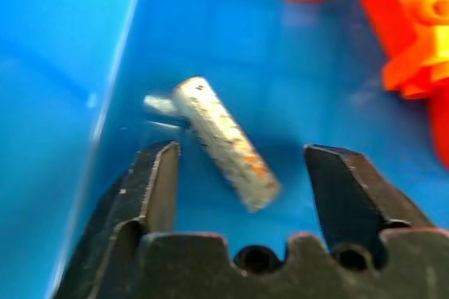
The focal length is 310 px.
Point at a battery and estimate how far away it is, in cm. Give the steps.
Location: (229, 147)
Opposite edges: (183, 83), (268, 202)
Span in pixels = √((268 − 183)² + (202 − 83)²) = 146 px
True span ≈ 4.6 cm
Depth = focal length × true span / span in pixels = 310 × 4.6 / 146 = 9.8 cm
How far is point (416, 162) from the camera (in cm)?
10.5
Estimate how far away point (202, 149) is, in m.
0.107
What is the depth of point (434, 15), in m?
0.093
